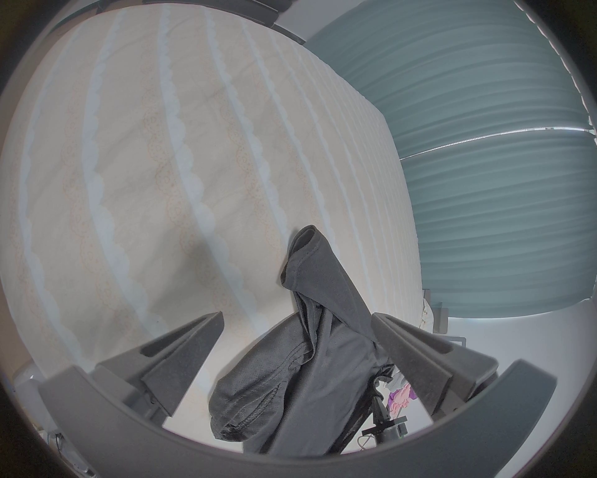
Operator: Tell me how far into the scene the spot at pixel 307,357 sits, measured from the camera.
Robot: 6.5 inches
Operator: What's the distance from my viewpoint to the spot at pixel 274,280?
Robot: 6.6 inches
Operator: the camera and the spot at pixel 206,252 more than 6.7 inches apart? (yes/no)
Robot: no
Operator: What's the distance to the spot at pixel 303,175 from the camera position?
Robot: 8.3 inches
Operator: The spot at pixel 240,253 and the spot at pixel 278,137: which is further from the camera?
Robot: the spot at pixel 278,137
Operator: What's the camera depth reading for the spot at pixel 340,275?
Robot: 7.5 inches
